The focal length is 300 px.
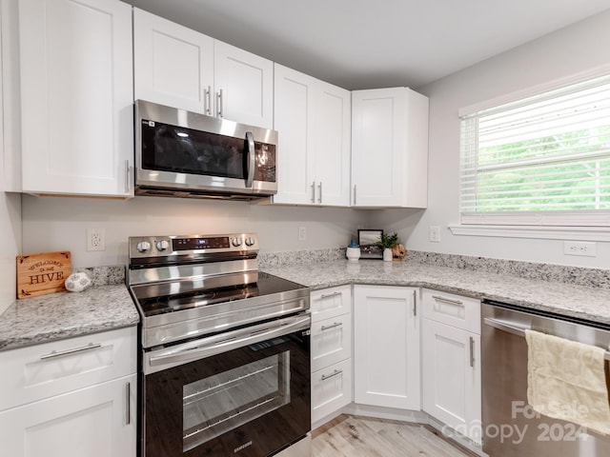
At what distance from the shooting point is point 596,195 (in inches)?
63.4

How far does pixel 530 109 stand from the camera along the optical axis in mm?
1872

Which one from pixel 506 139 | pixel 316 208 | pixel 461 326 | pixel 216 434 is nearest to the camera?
pixel 216 434

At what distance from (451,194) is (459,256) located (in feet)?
1.54

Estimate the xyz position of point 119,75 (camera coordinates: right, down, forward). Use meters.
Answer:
(-0.85, -0.70, 1.37)

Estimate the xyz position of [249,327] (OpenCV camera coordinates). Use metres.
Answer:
(-0.26, 0.45, 1.37)

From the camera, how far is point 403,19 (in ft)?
5.44

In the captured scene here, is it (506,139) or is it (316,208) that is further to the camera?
(316,208)

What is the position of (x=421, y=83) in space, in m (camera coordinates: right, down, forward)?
(0.94, -1.17, 2.42)

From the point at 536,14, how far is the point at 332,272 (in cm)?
184

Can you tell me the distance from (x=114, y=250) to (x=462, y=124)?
2440 millimetres

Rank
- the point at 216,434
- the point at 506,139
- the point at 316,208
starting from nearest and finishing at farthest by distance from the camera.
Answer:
the point at 216,434, the point at 506,139, the point at 316,208

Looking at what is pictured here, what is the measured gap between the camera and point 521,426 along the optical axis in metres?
1.38

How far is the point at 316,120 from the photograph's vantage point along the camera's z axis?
211cm

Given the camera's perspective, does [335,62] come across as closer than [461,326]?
No

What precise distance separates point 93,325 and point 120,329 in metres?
0.09

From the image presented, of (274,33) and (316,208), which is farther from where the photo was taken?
(316,208)

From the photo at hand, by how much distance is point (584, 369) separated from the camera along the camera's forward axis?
1151 millimetres

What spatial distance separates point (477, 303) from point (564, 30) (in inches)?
64.5

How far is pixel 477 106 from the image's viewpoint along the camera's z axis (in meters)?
2.09

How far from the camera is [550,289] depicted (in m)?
1.54

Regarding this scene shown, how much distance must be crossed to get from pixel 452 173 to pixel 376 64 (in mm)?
977

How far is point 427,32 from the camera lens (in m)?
1.77
